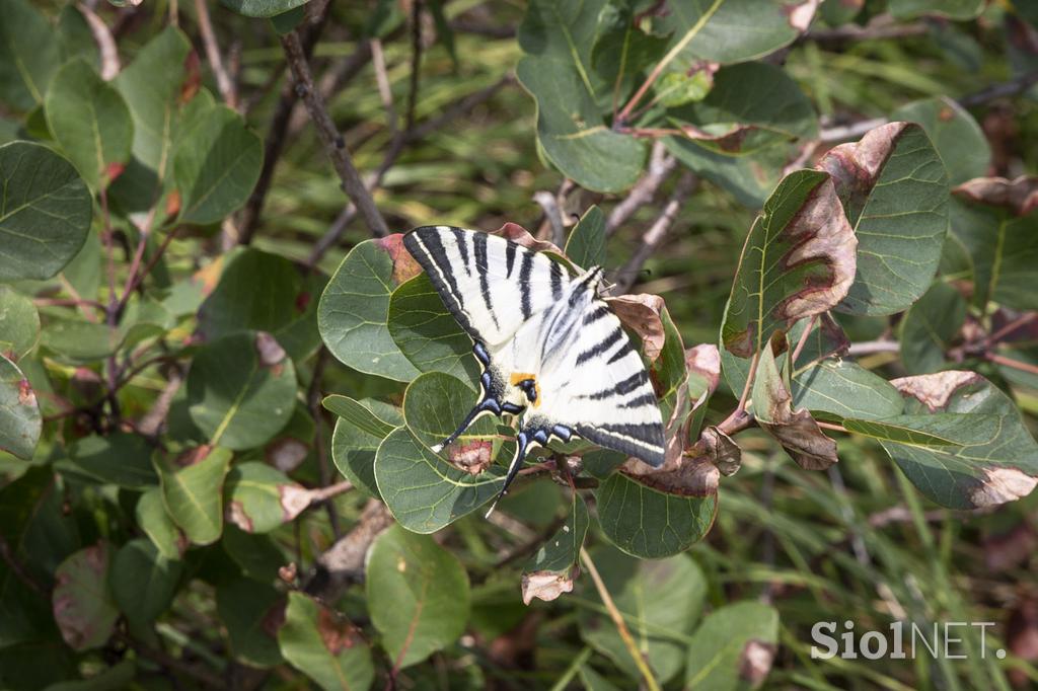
estimated depth of the green leaf at (x=891, y=214): 22 cm
the point at (x=658, y=324) range from camera: 21 cm
the scarce swallowtail butterfly at (x=541, y=346) depth from viewpoint: 24 cm
the point at (x=444, y=503)-the point at (x=90, y=108) closer to camera: the point at (x=444, y=503)
